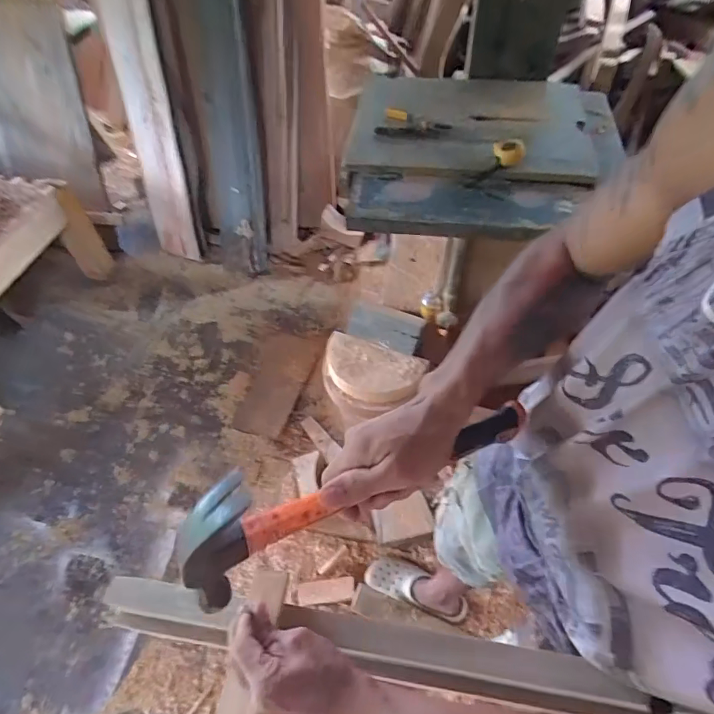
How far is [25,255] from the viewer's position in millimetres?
1909

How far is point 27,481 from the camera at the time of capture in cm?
160.9

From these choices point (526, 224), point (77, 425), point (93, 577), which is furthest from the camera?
point (77, 425)

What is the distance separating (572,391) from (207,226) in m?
2.387

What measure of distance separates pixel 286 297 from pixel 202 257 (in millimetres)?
631

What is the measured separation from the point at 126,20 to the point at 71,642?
2.321 metres

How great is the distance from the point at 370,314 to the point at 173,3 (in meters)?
1.464

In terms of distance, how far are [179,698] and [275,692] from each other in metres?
1.139

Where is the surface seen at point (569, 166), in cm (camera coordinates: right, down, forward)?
(50.2, -44.9, 108.3)

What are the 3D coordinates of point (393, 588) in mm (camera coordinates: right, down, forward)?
(101, 642, 1248)

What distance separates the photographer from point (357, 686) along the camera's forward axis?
38.2 centimetres

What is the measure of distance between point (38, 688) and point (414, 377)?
1333mm

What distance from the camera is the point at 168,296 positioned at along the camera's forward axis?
2196 millimetres

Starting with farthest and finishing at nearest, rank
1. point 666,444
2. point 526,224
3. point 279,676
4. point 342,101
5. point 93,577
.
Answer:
point 342,101 > point 93,577 > point 526,224 > point 279,676 > point 666,444

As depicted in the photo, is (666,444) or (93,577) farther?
(93,577)

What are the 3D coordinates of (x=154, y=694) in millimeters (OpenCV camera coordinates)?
(-542, 905, 1216)

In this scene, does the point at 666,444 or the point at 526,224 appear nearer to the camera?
the point at 666,444

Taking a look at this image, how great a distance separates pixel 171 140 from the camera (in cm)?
209.2

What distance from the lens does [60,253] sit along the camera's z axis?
2.118 m

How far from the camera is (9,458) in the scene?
170.8 centimetres

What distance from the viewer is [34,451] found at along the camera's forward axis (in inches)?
68.72

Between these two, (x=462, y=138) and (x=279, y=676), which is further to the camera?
(x=462, y=138)

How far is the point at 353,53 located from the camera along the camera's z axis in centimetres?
228.4
